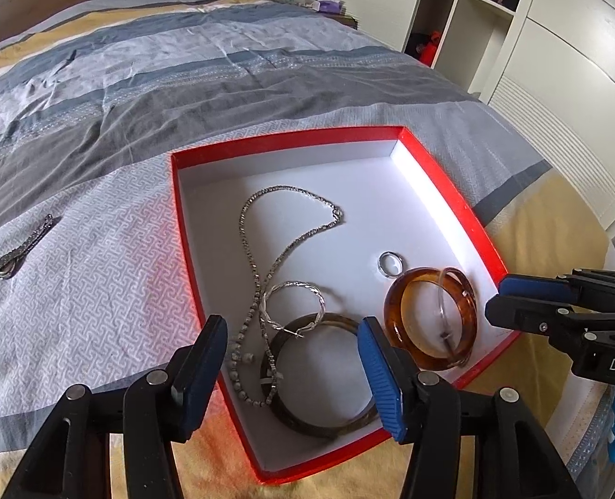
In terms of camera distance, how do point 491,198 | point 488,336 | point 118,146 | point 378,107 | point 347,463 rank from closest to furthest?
point 347,463 → point 488,336 → point 118,146 → point 491,198 → point 378,107

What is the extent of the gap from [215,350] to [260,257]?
0.330 feet

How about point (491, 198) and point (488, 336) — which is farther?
point (491, 198)

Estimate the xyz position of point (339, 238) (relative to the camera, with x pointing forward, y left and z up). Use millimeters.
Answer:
(211, -24, 8)

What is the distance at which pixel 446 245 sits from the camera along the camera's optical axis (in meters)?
0.227

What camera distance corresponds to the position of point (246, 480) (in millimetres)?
113

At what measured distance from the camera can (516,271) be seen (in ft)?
0.734

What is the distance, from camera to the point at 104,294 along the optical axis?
6.07 inches

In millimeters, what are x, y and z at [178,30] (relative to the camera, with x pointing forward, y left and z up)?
(511, 312, 550)

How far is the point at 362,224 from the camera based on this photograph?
222 mm

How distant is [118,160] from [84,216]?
7.0cm

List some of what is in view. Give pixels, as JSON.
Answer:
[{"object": "silver clip", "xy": [24, 247]}, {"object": "dark bangle", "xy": [319, 425]}, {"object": "silver chain necklace", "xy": [286, 228]}, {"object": "silver ring", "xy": [390, 263]}, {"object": "white wardrobe", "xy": [567, 69]}, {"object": "amber bangle", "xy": [399, 303]}]

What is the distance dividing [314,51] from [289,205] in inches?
17.30

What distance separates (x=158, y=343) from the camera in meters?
0.146

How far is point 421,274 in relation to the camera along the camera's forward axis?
20.0cm

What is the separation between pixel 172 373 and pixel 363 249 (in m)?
0.162

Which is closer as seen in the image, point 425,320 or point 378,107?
point 425,320

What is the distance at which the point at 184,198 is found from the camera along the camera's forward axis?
20.0 cm
